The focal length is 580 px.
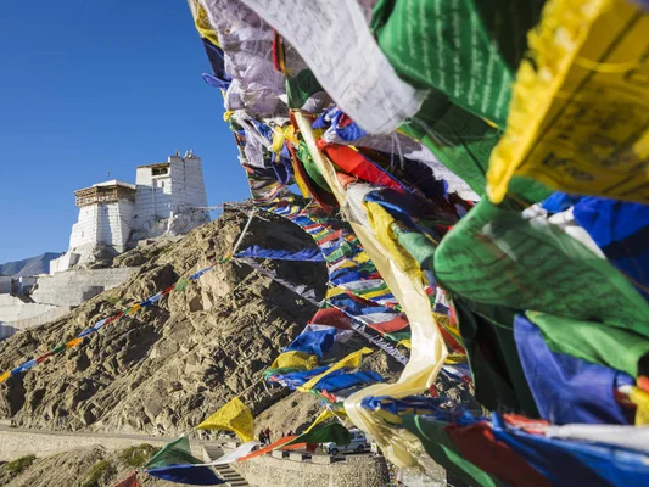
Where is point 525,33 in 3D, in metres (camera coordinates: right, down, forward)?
(0.62, -0.65, 1.80)

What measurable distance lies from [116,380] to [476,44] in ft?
73.6

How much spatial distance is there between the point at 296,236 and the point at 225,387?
943cm

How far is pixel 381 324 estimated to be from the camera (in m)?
7.65

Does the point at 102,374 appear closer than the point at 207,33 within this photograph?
No

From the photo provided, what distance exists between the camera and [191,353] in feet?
69.0

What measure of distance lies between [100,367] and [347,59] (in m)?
22.7

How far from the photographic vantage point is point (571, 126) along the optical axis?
1.69 metres

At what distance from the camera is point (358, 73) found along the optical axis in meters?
2.38

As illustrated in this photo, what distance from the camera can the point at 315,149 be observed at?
4.81 meters

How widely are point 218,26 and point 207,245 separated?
913 inches

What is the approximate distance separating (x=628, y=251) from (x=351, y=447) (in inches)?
513

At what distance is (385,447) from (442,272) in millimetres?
2497

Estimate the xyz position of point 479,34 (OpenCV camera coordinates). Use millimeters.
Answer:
(484, -653, 1823)

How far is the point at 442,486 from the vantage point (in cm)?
664

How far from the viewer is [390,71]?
87.5 inches

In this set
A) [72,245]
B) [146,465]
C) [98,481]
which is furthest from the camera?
[72,245]

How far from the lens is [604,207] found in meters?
2.31

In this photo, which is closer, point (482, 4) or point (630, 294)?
point (482, 4)

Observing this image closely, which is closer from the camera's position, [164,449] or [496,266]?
[496,266]

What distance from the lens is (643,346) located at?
2038mm

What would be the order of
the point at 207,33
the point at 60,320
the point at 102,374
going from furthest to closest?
the point at 60,320 > the point at 102,374 > the point at 207,33

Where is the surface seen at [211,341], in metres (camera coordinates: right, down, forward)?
(-4.09, 3.54, 21.14)
